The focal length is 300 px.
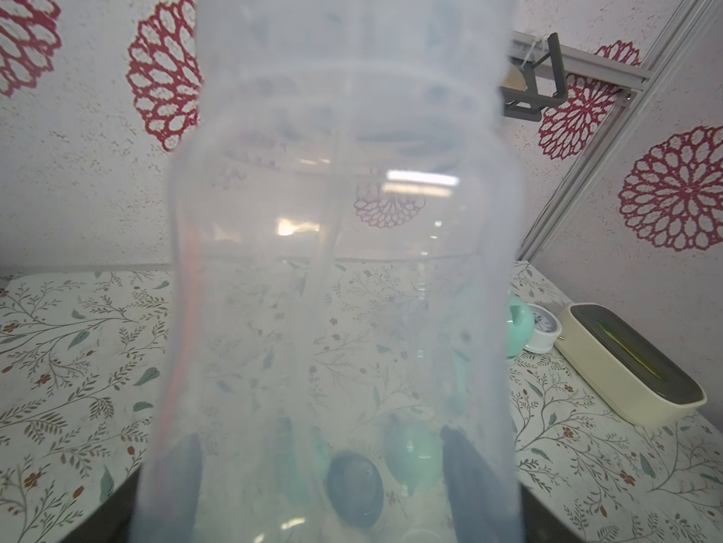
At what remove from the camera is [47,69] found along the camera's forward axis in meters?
0.339

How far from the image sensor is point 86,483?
0.923 feet

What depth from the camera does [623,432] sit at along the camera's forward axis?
0.520 metres

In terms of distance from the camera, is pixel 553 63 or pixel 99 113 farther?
pixel 553 63

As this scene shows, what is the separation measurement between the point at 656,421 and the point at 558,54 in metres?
0.565

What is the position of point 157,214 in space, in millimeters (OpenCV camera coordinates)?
(-355, -93, 490)

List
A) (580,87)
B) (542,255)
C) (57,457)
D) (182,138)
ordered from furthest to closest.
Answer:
(542,255) > (580,87) > (182,138) > (57,457)

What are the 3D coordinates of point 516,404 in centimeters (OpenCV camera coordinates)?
(23.6, 19.3, 50.2)

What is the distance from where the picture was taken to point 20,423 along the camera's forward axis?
29.7 centimetres

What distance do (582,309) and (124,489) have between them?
744 millimetres

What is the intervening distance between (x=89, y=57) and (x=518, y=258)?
0.986 metres

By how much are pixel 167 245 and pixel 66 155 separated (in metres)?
0.188

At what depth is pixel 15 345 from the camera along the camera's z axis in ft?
1.147

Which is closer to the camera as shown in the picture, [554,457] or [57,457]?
[57,457]

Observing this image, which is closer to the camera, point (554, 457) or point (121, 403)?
point (121, 403)

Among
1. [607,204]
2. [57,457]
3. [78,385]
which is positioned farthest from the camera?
[607,204]

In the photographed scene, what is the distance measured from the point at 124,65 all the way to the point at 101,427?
1.402 feet

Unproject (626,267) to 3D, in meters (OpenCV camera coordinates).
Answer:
(0.573, -0.009, 0.732)

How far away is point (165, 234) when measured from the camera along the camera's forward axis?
1.686ft

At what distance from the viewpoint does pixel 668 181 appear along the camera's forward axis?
66.8 cm

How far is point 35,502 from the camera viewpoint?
260mm

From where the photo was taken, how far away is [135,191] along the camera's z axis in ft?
1.499

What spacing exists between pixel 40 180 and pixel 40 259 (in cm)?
14.3
